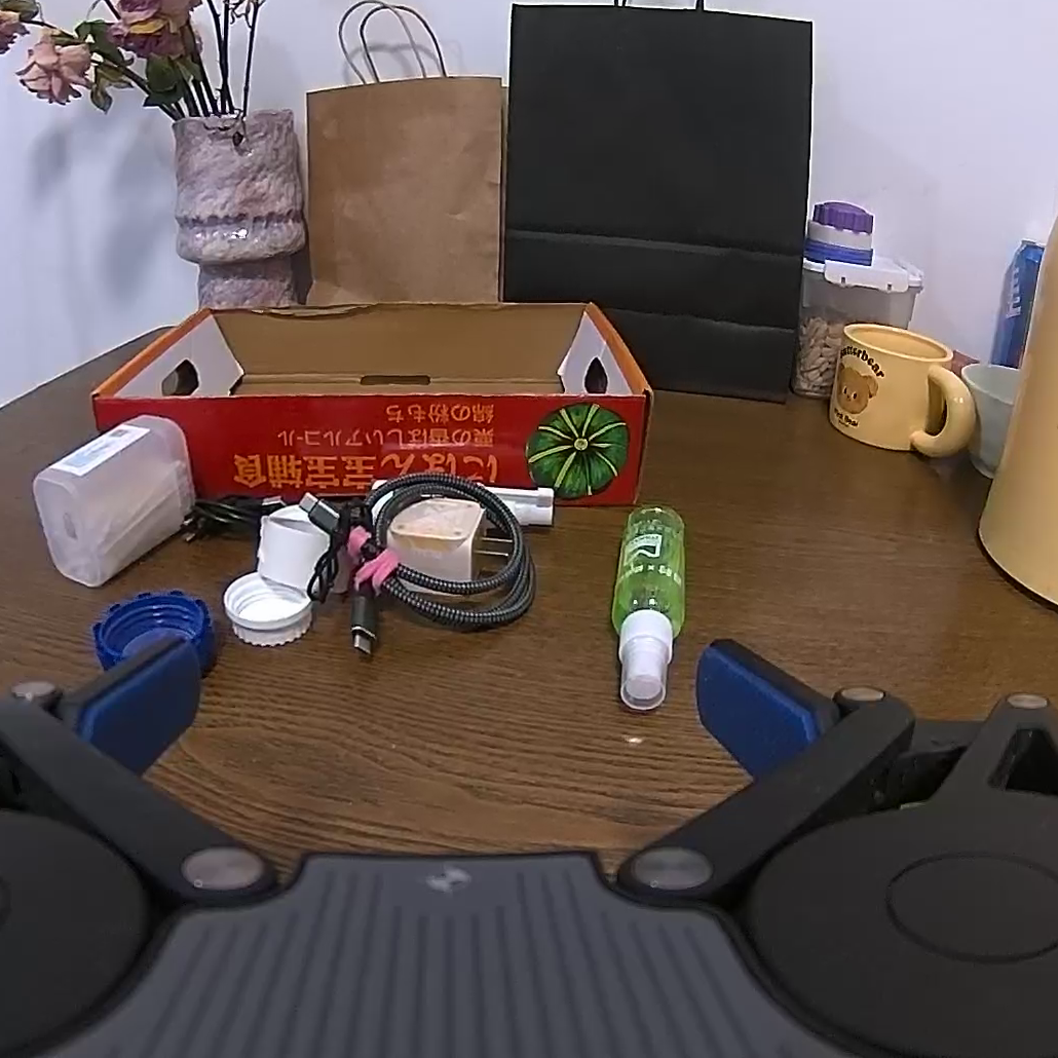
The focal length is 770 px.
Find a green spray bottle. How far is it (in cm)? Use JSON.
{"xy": [647, 592], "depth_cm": 32.0}
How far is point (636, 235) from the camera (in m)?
0.603
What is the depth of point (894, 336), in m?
0.557
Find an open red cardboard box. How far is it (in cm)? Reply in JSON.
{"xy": [368, 443], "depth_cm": 43.2}
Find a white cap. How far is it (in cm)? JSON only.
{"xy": [267, 609], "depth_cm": 32.9}
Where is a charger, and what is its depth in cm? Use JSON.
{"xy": [440, 556], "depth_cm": 35.8}
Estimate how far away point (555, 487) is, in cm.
44.3
